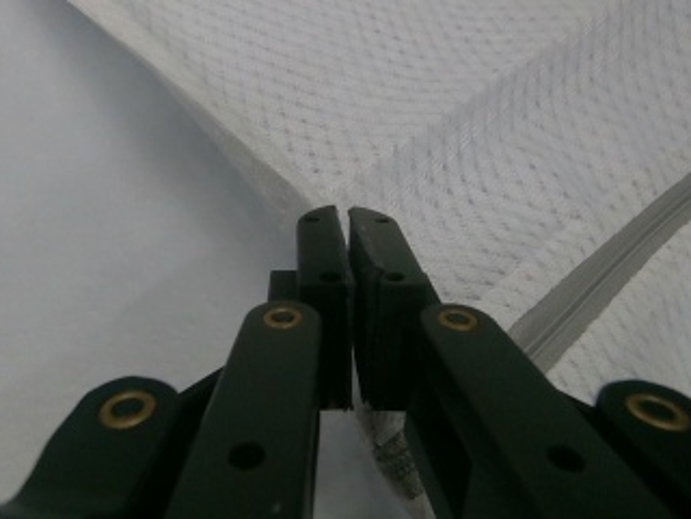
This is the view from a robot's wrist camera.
Looking at this photo, what's the depth of the spot at (463, 267)?
1. 0.13 m 2. 0.05 m 3. 0.09 m

1

Looking at this photo, what's the depth of the spot at (124, 48)?
1. 0.16 m 2. 0.30 m 3. 0.09 m

1

Looking at this photo, what's the depth of the spot at (335, 174)?
1. 0.14 m 2. 0.07 m

1

Looking at this photo, what's the depth of the spot at (16, 290)?
1. 0.07 m 2. 0.12 m 3. 0.23 m

2

Looking at this photo, what's the depth of the spot at (119, 217)?
1. 0.14 m 2. 0.22 m

1

Looking at this photo, what's the depth of the spot at (171, 297)?
1. 0.06 m 2. 0.62 m 3. 0.28 m 4. 0.13 m

4

From this vantage point, how far off is the spot at (158, 213)?
1. 0.14 m 2. 0.07 m

1

